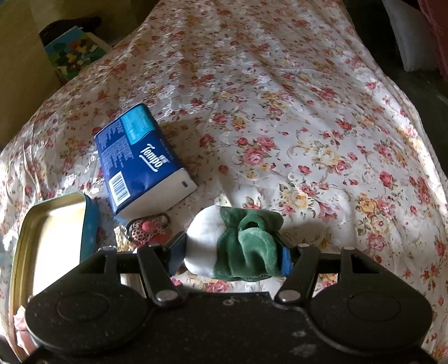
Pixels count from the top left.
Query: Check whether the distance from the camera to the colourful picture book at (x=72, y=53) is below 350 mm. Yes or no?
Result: No.
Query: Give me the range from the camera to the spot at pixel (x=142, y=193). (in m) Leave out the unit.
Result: 0.204
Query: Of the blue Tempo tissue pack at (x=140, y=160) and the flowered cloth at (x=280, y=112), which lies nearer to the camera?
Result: blue Tempo tissue pack
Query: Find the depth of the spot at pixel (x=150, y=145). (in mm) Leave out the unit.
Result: 228
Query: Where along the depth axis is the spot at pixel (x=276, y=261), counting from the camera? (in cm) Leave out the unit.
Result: 10.8
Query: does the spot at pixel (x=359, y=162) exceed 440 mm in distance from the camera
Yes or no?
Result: No.
